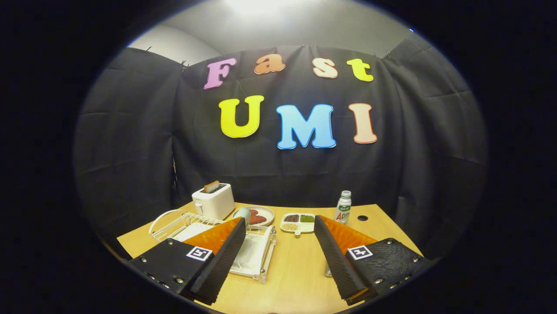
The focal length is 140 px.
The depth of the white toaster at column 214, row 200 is 54.4 centimeters.
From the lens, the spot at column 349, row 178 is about 81.4 centimeters away.
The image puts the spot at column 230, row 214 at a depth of 64.9 centimeters.
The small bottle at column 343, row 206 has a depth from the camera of 43.6 centimeters.
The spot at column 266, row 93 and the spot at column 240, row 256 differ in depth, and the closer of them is the spot at column 240, row 256.
